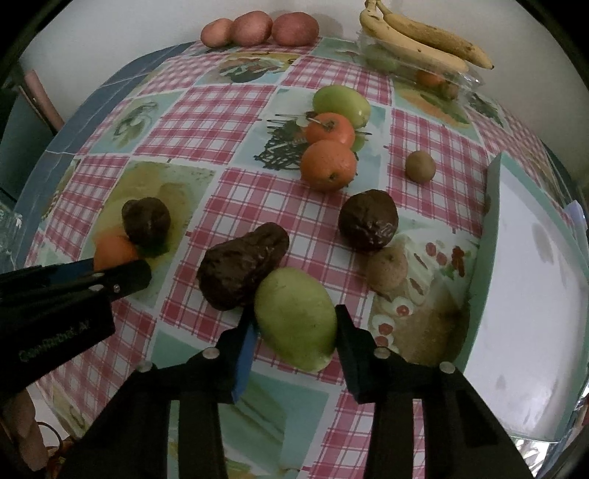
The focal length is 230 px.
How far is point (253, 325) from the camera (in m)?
0.101
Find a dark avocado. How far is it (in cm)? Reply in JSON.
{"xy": [242, 265], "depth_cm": 10.4}
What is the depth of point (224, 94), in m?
0.202
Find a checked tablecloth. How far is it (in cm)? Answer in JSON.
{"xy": [235, 192], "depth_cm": 15.6}
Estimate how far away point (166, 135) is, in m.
0.185
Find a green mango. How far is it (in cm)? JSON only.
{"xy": [342, 99], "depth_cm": 14.6}
